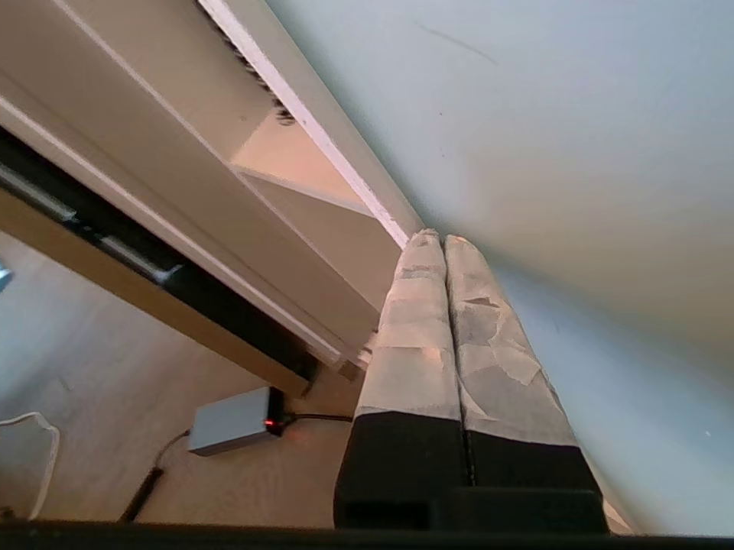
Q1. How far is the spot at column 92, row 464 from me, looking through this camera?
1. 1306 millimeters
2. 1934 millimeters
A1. 1. 1306 millimeters

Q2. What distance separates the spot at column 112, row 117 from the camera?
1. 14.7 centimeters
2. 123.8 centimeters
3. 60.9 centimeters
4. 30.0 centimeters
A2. 3. 60.9 centimeters

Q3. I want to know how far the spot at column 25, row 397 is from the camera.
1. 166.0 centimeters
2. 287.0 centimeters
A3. 1. 166.0 centimeters

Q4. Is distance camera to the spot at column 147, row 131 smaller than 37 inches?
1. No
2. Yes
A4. 2. Yes

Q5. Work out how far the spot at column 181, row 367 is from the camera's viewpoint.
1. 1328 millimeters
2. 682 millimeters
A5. 1. 1328 millimeters

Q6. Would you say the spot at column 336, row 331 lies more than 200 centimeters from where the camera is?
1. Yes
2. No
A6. 2. No

